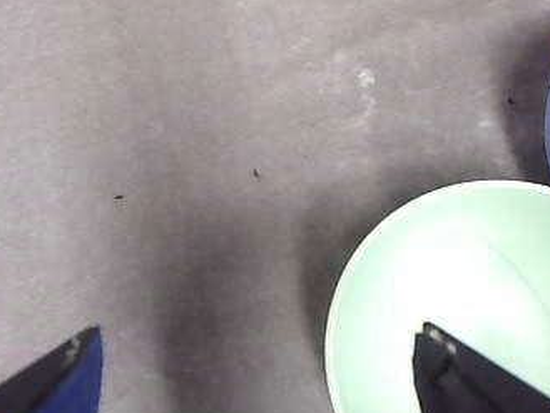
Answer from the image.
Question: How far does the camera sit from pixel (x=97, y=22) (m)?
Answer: Roughly 0.446 m

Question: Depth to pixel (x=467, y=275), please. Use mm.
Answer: Roughly 367 mm

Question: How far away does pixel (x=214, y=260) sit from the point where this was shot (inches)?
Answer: Roughly 15.5 in

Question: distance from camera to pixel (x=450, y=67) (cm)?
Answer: Roughly 43.4 cm

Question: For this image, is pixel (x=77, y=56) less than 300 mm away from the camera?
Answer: No

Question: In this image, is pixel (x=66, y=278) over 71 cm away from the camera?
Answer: No

